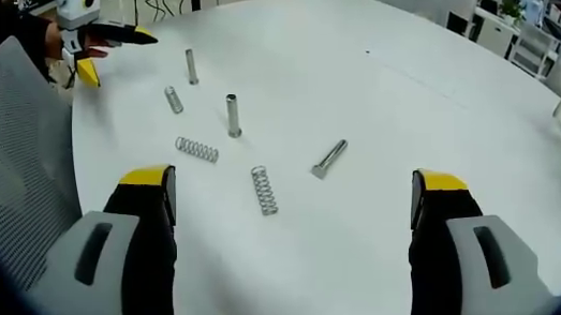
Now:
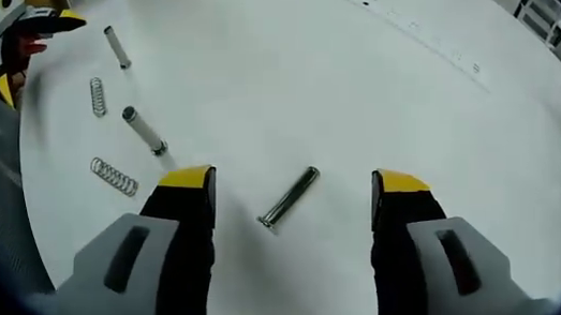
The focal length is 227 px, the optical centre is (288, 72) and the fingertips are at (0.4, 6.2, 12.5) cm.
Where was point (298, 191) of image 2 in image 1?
[337, 152]
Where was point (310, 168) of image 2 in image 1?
[343, 140]
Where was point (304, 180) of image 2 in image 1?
[340, 146]
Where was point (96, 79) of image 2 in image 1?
[170, 87]
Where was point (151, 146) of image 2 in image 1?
[231, 130]
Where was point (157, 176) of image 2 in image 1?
[233, 150]
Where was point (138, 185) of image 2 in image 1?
[219, 155]
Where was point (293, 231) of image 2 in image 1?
[335, 176]
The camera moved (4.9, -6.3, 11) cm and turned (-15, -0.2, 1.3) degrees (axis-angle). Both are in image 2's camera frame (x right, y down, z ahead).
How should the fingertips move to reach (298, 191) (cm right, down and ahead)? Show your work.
Same point in image 1: (337, 152)
Lens distortion: large, but it mostly cancels out here
With the camera's turn undone = (337, 152) rotated by (15, 0.2, -1.3) degrees = (336, 89)
Disparity in y = 89 − 191 = -102 px
Pixels from centre = 89 − 72 = 17 px
Depth = (focal length × move down − pixels from centre × move ahead) / disparity = (227 × (-6.3) − 17 × 11) / (-102) = (-1430.1 − 187) / (-102) = -1617.1 / (-102) = 15.9 cm
Right of the camera ≈ 0.8 cm
Down from the camera ≈ 9.2 cm
From the fingertips = (right, down, depth) − fingertips = (0.8, 9.2, 15.9) − (0.4, 6.2, 12.5) = (0.4, 3.0, 3.4) cm
Would closing now pinch that exact spot? no
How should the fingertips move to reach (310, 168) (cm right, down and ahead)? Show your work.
Same point in image 1: (343, 140)
Lens distortion: small
With the camera's turn undone = (343, 140) rotated by (15, 0.2, -1.3) degrees = (342, 77)
Disparity in y = 77 − 168 = -91 px
Pixels from centre = 77 − 72 = 5 px
Depth = (focal length × move down − pixels from centre × move ahead) / disparity = (227 × (-6.3) − 5 × 11) / (-91) = (-1430.1 − 55) / (-91) = -1485.1 / (-91) = 16.3 cm
Right of the camera ≈ 1.7 cm
Down from the camera ≈ 7.4 cm
From the fingertips = (right, down, depth) − fingertips = (1.7, 7.4, 16.3) − (0.4, 6.2, 12.5) = (1.3, 1.2, 3.8) cm
Would closing now pinch that exact spot? no
